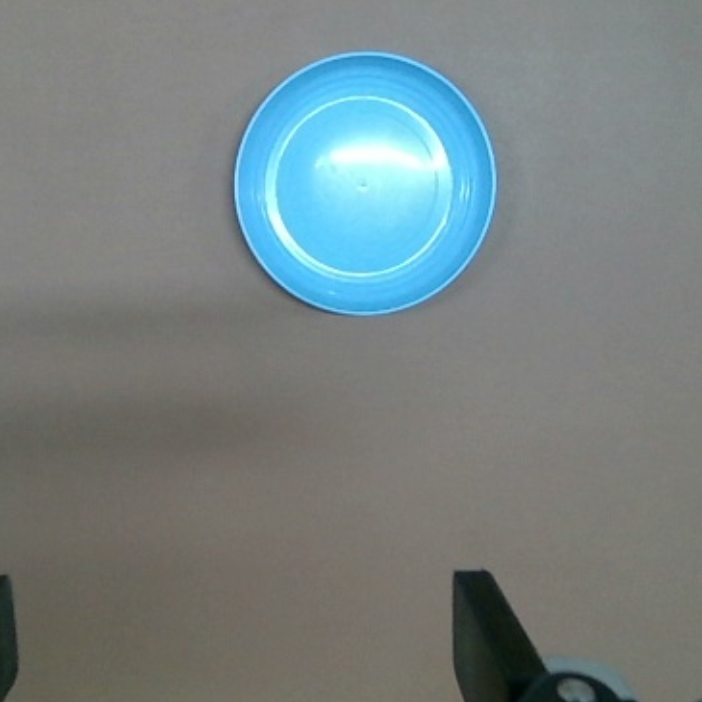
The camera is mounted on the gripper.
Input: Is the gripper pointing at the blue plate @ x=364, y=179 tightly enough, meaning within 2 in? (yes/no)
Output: no
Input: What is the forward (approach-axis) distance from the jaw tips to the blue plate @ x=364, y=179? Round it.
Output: 43 cm
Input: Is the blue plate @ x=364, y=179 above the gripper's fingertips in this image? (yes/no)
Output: yes
